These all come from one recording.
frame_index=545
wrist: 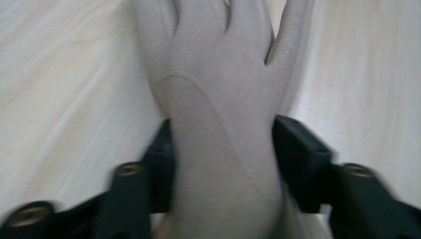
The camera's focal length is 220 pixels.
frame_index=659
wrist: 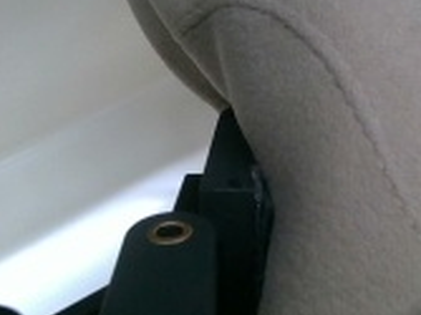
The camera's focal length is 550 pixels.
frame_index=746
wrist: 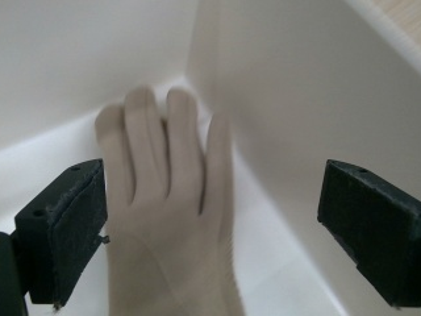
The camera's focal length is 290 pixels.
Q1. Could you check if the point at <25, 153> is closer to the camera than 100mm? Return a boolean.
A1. False

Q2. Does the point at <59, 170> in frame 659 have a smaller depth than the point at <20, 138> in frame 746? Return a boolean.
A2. False

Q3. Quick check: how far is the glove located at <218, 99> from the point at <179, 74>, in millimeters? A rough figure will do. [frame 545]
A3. 21

